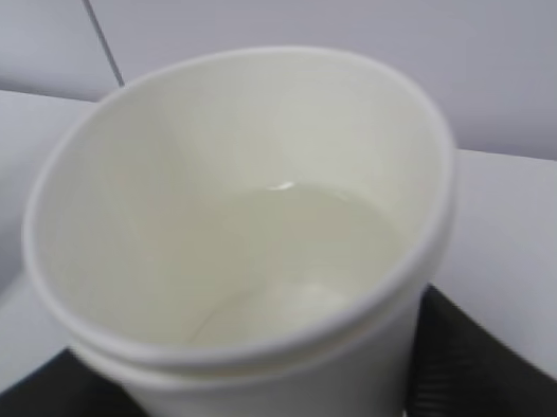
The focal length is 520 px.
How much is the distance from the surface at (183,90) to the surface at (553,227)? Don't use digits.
Twenty centimetres.
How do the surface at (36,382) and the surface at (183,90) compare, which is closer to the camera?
The surface at (36,382).
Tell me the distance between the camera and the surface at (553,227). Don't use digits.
Twenty-four centimetres.
